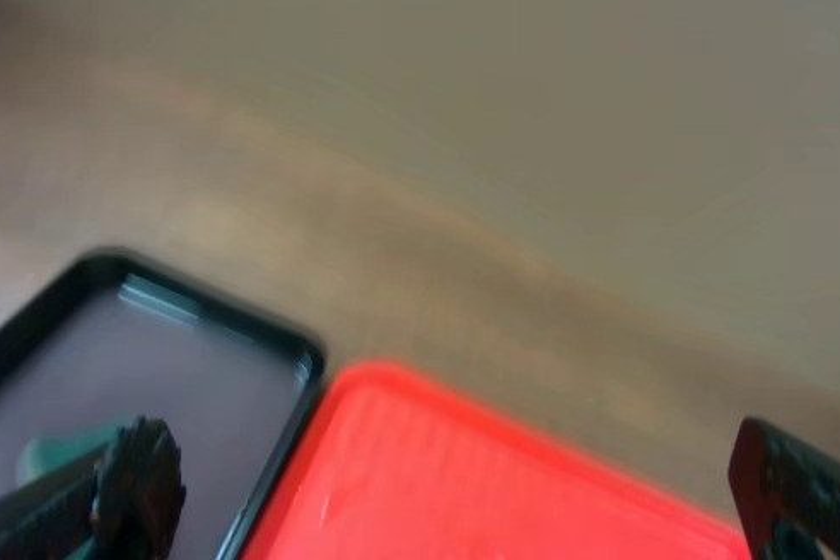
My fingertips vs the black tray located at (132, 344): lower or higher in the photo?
lower
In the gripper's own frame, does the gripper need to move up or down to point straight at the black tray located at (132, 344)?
down
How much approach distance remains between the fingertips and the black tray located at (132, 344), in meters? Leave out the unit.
0.245
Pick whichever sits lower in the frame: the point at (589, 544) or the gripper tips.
the point at (589, 544)
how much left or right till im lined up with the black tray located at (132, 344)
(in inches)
8.9 to the left
